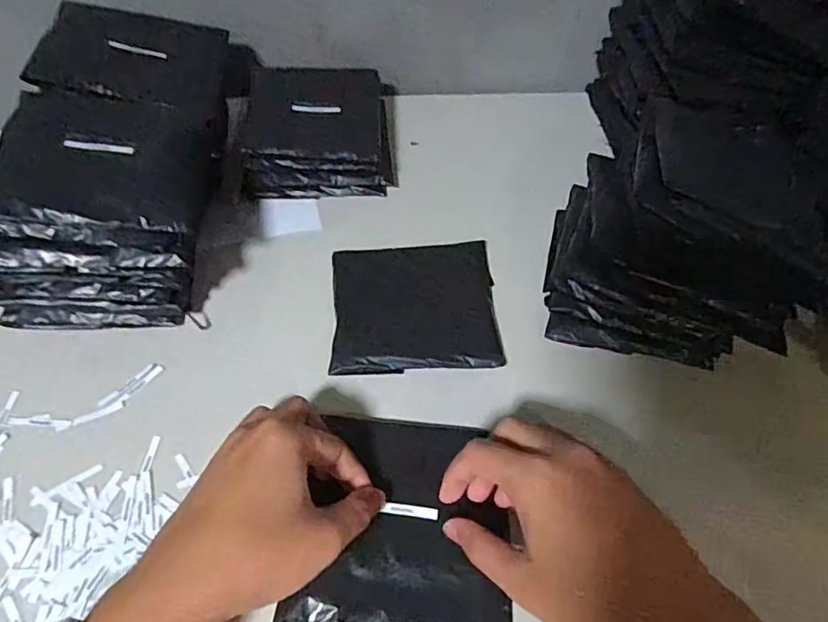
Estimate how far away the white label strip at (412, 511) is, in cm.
35.3
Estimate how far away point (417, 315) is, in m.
0.46
